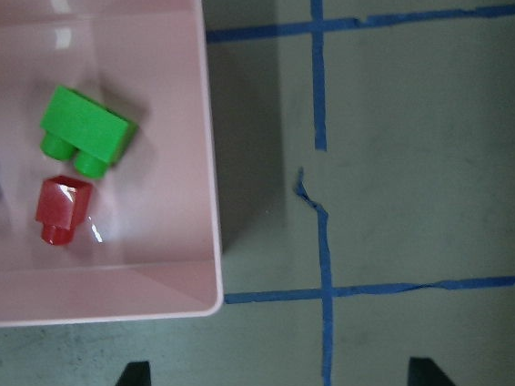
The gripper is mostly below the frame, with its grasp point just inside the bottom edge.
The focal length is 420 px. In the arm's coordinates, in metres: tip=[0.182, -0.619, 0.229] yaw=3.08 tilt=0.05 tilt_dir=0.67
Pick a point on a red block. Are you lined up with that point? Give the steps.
Red block: at (65, 196)
Going straight down, the gripper lands at: (269, 247)
Error right in the image ≈ -0.171 m
Error up in the image ≈ 0.053 m
Image right, in the arm's axes = (cos(yaw), sin(yaw)) = (cos(3.08), sin(3.08)) = (-0.998, 0.062)
Image up, in the arm's axes = (-sin(yaw), cos(yaw)) = (-0.062, -0.998)
Move = error right × image right + error up × image up = -0.171 × (-0.998, 0.062) + 0.053 × (-0.062, -0.998) = (0.167, -0.063) m
Target = tip + move = (0.182, -0.619) + (0.167, -0.063) = (0.349, -0.682) m
Distance to move = √(0.167² + (-0.063)²) = 0.178 m
Lined up (within 0.02 m)? 0.178 ≥ 0.02, so no
